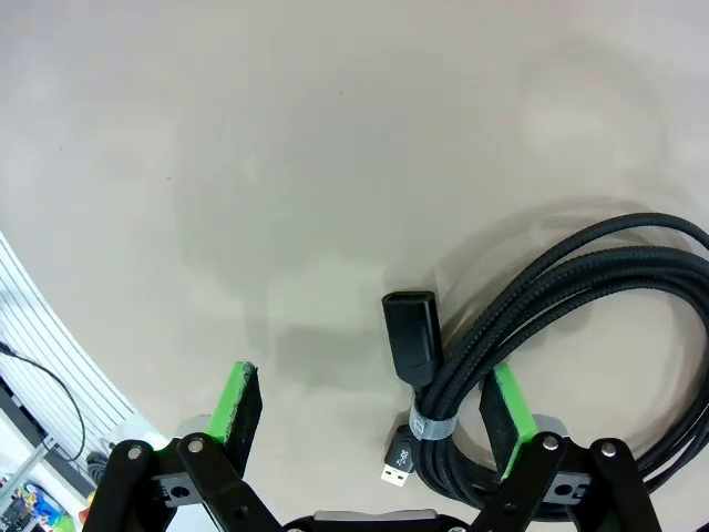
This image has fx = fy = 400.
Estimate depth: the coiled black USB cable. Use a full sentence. The camera's distance to the coiled black USB cable comes out to 11.8 cm.
